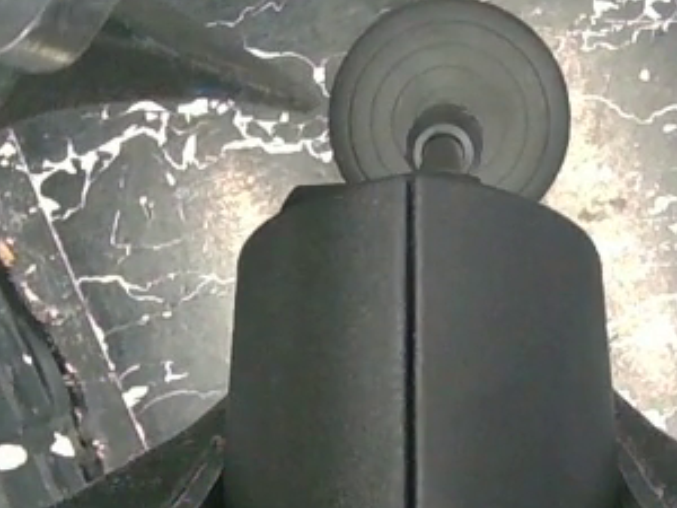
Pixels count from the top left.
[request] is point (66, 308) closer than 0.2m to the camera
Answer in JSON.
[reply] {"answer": false}
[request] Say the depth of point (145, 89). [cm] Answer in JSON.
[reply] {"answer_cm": 19.2}
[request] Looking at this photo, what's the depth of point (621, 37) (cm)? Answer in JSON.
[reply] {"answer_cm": 39.7}
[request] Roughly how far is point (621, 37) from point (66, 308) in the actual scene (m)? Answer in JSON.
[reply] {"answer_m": 0.298}
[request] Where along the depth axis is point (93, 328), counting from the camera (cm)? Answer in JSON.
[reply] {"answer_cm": 44.9}
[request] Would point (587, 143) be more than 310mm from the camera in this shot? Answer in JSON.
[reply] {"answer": true}
